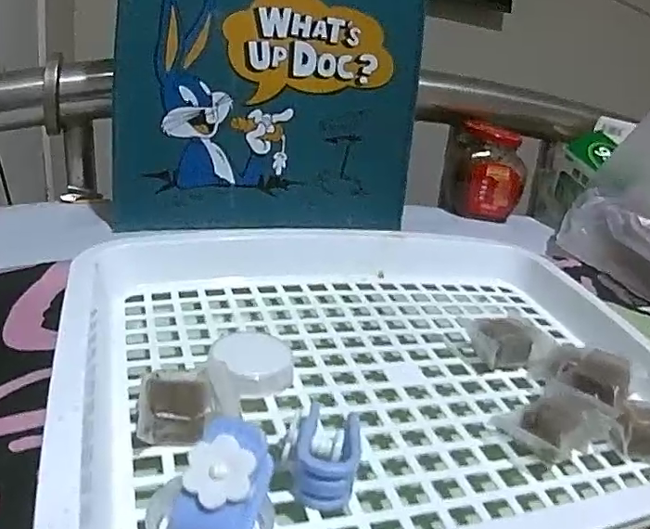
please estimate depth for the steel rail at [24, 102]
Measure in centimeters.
That's 47.1 cm.
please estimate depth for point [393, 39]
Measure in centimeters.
That's 47.4 cm.
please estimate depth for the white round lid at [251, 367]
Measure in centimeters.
That's 24.3 cm.
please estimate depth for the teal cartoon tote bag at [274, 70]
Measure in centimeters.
That's 46.5 cm.
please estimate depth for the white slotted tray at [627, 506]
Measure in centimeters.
That's 16.6 cm.
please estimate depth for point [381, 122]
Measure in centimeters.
That's 49.8 cm.
